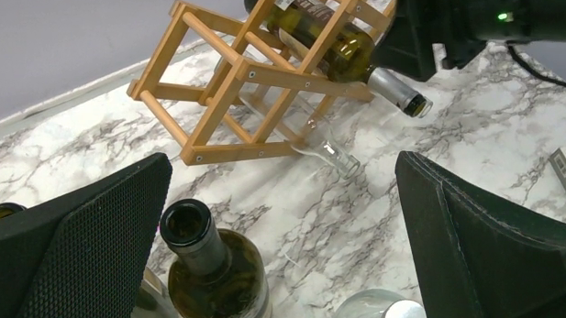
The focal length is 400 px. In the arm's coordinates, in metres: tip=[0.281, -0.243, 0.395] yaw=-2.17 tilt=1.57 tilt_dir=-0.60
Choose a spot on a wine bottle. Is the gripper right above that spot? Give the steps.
Wine bottle: pixel (218, 284)
Where the gripper would land: below the picture
Offset right in the picture: about -0.045 m
Offset up in the picture: about 0.004 m
Picture right, in the arm's axes = (cos(yaw), sin(yaw)) = (cos(-2.17), sin(-2.17)) = (-0.564, -0.826)
Picture up, in the arm's axes = (-sin(yaw), cos(yaw)) = (0.826, -0.564)
Move = offset right * picture right + offset up * picture up = -0.045 * (-0.564, -0.826) + 0.004 * (0.826, -0.564) = (0.029, 0.035) m
New position = tip + move = (0.281, -0.243) + (0.029, 0.035) = (0.310, -0.208) m
Length of the move = sqrt(0.029^2 + 0.035^2) = 0.045 m
Lined up (within 0.02 m)? 0.045 >= 0.02, so no
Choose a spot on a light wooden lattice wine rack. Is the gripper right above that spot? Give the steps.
Light wooden lattice wine rack: pixel (239, 71)
Where the gripper would land: below the picture
Offset right in the picture: about -0.046 m
Offset up in the picture: about 0.189 m
Picture right, in the arm's axes = (cos(yaw), sin(yaw)) = (cos(-2.17), sin(-2.17)) = (-0.564, -0.826)
Picture up, in the arm's axes = (-sin(yaw), cos(yaw)) = (0.826, -0.564)
Move = offset right * picture right + offset up * picture up = -0.046 * (-0.564, -0.826) + 0.189 * (0.826, -0.564) = (0.182, -0.069) m
New position = tip + move = (0.281, -0.243) + (0.182, -0.069) = (0.463, -0.312) m
Length of the move = sqrt(0.182^2 + (-0.069)^2) = 0.195 m
Lined up (within 0.02 m)? 0.195 >= 0.02, so no
